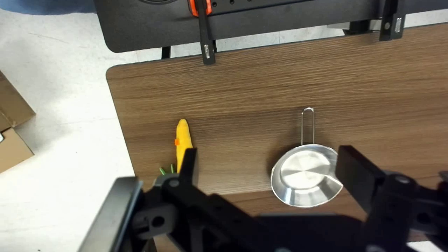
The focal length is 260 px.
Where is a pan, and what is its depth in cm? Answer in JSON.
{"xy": [304, 171], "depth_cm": 48.5}
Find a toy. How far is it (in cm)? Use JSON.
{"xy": [183, 140], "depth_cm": 43.0}
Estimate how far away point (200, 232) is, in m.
0.093
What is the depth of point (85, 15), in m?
1.046
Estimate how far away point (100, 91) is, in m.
1.175
